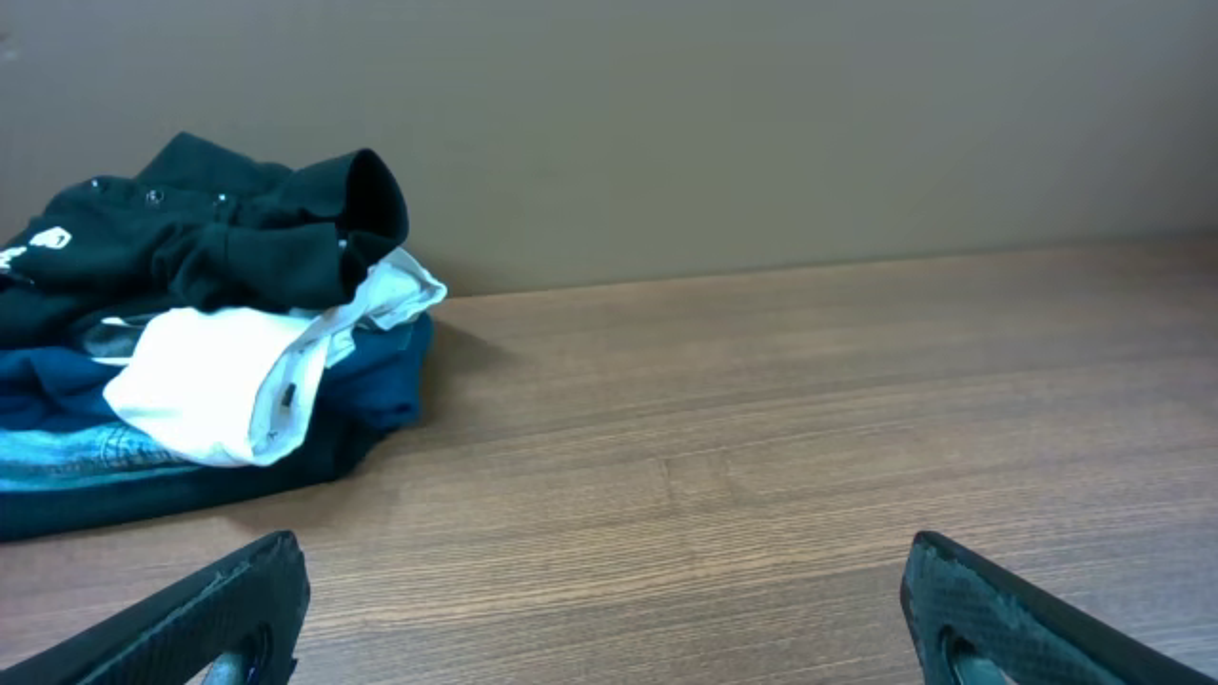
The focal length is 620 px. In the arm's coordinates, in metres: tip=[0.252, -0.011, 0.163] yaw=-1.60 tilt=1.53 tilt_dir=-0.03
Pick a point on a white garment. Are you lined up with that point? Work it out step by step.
White garment: at (214, 389)
Spot straight below the gripper: below the picture
Gap right in the picture ≈ -0.205 m
Gap up in the picture ≈ 0.198 m
Picture right, in the arm's axes = (cos(yaw), sin(yaw)) = (cos(-1.60), sin(-1.60)) = (-0.029, -1.000)
Picture up, in the arm's axes = (-sin(yaw), cos(yaw)) = (1.000, -0.029)
Move = gap right × picture right + gap up × picture up = -0.205 × (-0.029, -1.000) + 0.198 × (1.000, -0.029) = (0.204, 0.199) m
Target = tip + move = (0.252, -0.011) + (0.204, 0.199) = (0.456, 0.188) m
Distance to move = √(0.204² + 0.199²) = 0.285 m
Lined up (within 0.02 m)? 0.285 ≥ 0.02, so no
